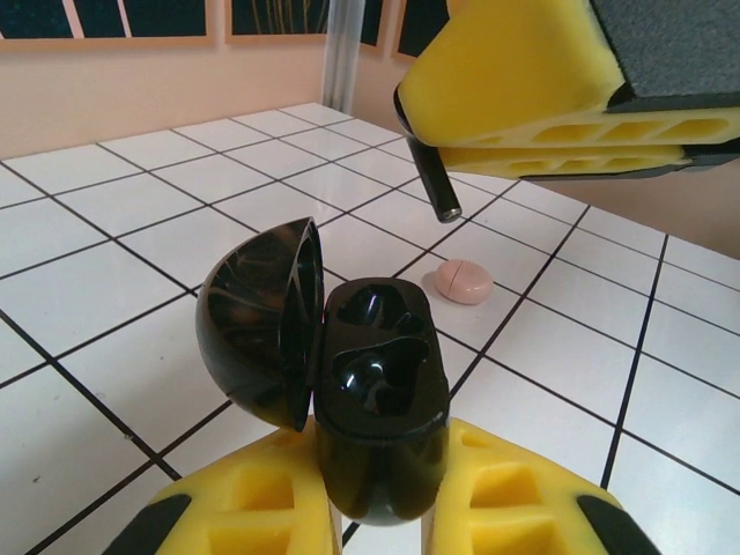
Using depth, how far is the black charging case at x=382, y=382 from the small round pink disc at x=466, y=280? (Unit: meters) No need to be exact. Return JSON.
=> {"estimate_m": 0.32}
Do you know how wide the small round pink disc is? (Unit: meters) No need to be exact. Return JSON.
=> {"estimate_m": 0.05}
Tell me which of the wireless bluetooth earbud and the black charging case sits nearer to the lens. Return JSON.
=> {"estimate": "black charging case"}
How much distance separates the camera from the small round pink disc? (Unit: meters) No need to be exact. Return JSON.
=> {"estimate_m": 0.38}
